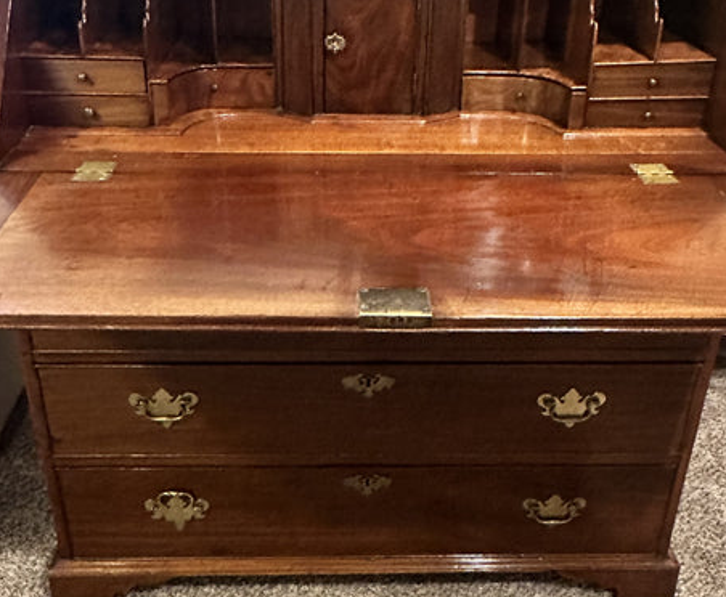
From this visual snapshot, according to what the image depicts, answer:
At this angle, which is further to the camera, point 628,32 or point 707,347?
point 628,32

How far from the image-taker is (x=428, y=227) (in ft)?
4.02

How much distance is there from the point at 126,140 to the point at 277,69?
28 centimetres

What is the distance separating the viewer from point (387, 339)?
1295 millimetres

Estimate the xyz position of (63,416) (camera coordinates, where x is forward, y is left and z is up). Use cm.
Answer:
(135, 45, -18)

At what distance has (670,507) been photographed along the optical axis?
1.48 metres

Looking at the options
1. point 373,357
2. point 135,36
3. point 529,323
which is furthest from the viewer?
point 135,36

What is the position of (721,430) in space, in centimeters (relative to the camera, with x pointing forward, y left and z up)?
(198, -79, -29)

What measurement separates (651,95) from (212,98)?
75 centimetres

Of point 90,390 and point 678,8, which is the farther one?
point 678,8

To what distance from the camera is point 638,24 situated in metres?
1.51

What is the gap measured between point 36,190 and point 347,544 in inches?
30.1

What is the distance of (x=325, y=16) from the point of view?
145cm

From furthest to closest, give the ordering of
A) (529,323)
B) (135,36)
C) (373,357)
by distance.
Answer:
(135,36) → (373,357) → (529,323)

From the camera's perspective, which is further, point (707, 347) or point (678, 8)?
point (678, 8)

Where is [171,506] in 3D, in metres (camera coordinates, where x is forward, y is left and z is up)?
(1.46, 0.31, -0.33)

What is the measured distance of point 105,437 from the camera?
4.50 ft

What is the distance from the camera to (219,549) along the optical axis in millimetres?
1522

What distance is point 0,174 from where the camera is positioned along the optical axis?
136cm

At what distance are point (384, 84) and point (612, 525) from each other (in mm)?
834

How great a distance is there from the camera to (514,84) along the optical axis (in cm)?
153

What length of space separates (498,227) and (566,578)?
705 mm

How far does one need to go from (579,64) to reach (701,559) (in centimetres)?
93
